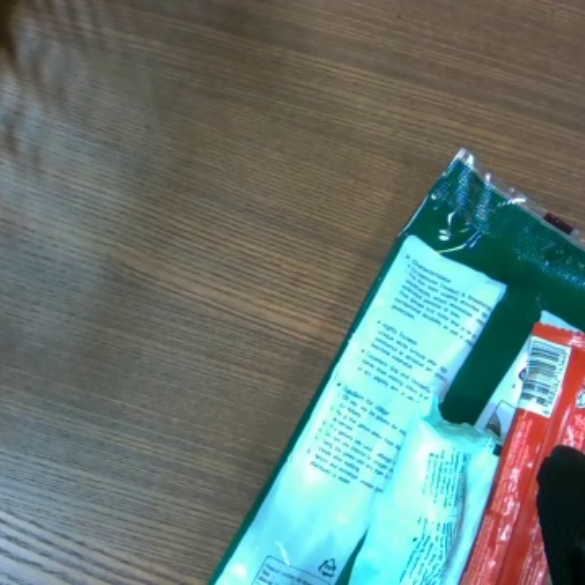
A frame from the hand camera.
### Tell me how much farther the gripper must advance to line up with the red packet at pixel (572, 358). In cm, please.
Roughly 11.4 centimeters ahead of the tips.

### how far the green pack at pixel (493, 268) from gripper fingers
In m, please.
roughly 0.196 meters

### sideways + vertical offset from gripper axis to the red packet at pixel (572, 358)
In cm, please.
Go 12.9 centimeters to the right and 4.8 centimeters down.

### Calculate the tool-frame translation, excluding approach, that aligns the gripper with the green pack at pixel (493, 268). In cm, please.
To line the gripper up with the green pack at pixel (493, 268) in its own frame, it should move 10.9 centimeters to the right and 2.8 centimeters down.

